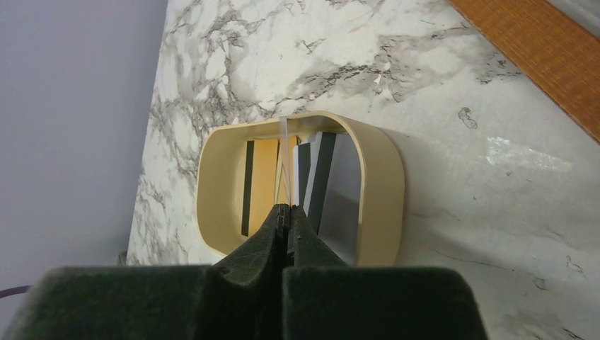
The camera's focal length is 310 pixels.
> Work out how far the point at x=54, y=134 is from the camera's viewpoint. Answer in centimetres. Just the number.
55.8
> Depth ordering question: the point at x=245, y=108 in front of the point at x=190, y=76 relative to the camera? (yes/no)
yes
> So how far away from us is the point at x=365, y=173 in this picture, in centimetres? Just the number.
13.8
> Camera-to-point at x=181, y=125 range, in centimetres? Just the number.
44.7
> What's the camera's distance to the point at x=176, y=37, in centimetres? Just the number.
49.3
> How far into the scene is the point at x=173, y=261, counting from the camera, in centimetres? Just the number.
43.9
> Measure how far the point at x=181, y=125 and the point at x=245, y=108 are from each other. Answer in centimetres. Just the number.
18.3
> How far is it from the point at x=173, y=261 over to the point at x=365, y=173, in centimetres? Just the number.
39.1
